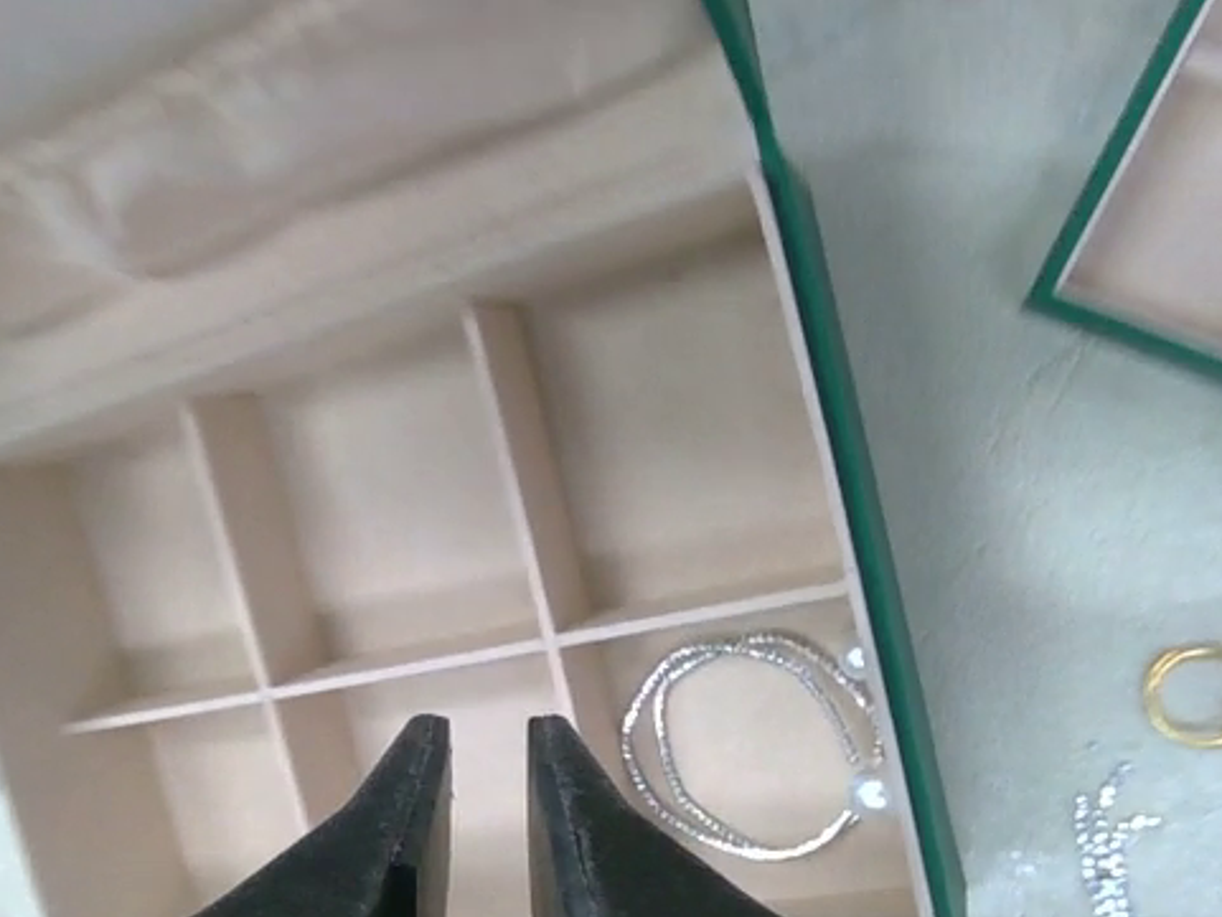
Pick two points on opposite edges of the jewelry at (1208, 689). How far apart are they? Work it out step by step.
True size ≈ 2.3 cm
Edges: (1208, 643), (1208, 748)
Size in pixels = 748 - 643 = 105 px
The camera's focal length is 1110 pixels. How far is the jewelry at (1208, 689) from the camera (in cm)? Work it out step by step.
Distance = focal length · true size / size in pixels = 1110 · 2.3 / 105 = 24.3 cm
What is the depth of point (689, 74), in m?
0.20
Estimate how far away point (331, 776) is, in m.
0.31
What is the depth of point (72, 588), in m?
0.32
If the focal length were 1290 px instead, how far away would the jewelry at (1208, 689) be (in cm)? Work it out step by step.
Distance = focal length · true size / size in pixels = 1290 · 2.3 / 105 = 28.3 cm
